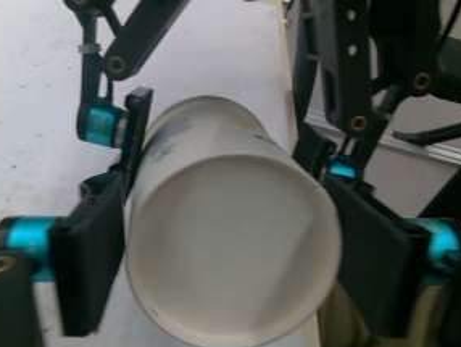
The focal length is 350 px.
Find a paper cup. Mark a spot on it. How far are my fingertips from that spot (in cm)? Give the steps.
Where the fingertips would meet: pixel (220, 216), depth ≈ 11.4 cm
Paper cup: pixel (234, 247), depth ≈ 8.4 cm
Forward = object depth - fingertip depth = 8.4 - 11.4 = -3.0 cm
Right of the fingertips ≈ 0.1 cm
Down from the fingertips ≈ 0.6 cm
Distance = sqrt(forward^2 + right^2 + down^2) = sqrt((-3.0)^2 + 0.1^2 + 0.6^2) = 3.1 cm
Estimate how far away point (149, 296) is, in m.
0.086
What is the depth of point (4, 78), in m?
0.283
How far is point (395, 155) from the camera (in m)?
1.136
